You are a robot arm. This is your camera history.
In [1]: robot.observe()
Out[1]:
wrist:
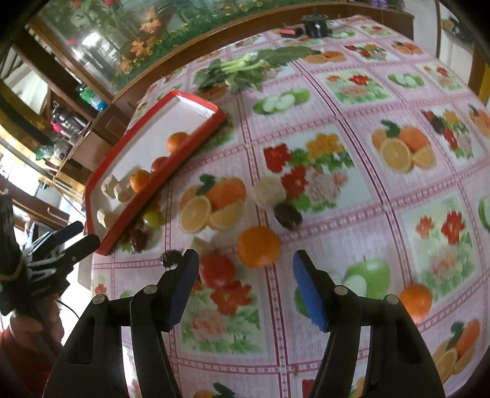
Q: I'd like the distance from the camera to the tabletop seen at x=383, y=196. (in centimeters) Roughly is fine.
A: Approx. 14 centimetres.
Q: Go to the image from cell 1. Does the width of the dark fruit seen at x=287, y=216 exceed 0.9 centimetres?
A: Yes.
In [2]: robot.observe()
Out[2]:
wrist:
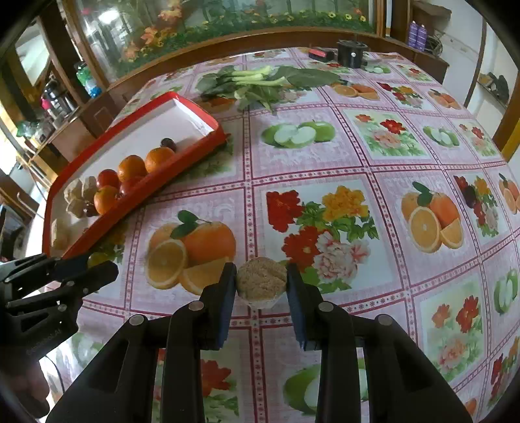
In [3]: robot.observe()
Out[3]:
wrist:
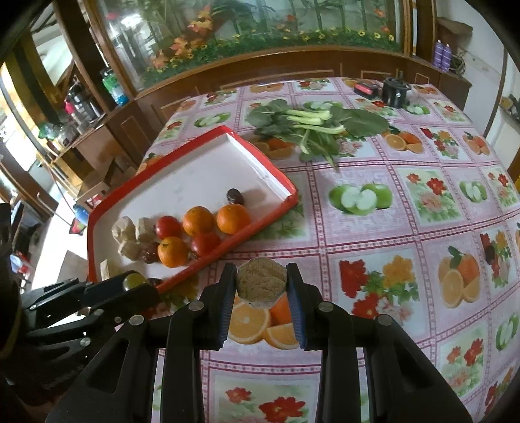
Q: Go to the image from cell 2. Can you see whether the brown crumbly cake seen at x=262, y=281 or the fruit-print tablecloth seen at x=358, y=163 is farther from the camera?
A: The fruit-print tablecloth.
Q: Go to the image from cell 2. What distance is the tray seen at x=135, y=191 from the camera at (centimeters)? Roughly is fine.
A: Approx. 17 centimetres.
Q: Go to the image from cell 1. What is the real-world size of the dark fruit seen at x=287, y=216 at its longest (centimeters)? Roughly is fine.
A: Approx. 3 centimetres.
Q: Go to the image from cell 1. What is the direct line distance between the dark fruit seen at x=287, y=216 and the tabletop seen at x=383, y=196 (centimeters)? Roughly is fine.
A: Approx. 10 centimetres.
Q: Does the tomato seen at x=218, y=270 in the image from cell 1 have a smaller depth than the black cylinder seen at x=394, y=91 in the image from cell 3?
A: Yes.
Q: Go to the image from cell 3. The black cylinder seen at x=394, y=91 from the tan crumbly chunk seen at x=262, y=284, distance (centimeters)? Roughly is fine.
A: Approx. 46 centimetres.
